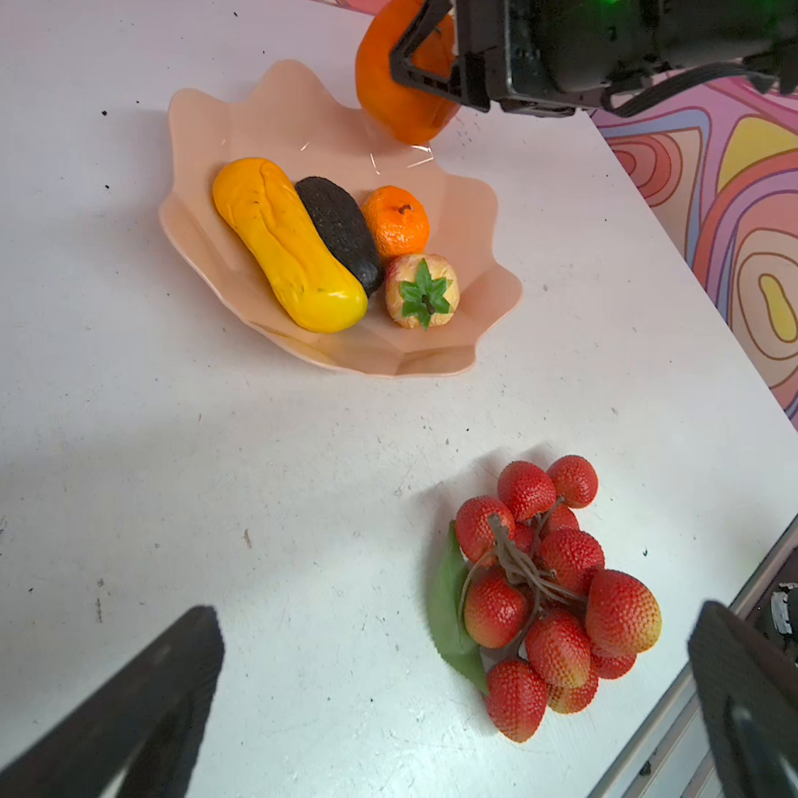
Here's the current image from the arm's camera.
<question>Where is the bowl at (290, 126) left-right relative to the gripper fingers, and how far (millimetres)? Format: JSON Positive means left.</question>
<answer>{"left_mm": 114}</answer>
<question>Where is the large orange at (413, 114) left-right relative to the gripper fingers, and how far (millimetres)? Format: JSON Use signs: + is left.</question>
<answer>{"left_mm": 18}</answer>
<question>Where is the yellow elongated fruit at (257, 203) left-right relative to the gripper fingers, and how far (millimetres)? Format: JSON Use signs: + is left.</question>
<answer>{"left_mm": 113}</answer>
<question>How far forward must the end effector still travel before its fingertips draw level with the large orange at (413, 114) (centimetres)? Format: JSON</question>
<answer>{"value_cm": 27.7}</answer>
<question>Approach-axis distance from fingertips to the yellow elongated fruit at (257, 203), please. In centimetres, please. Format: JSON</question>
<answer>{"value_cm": 24.1}</answer>
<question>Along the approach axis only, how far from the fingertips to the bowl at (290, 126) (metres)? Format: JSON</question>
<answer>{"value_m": 0.339}</answer>
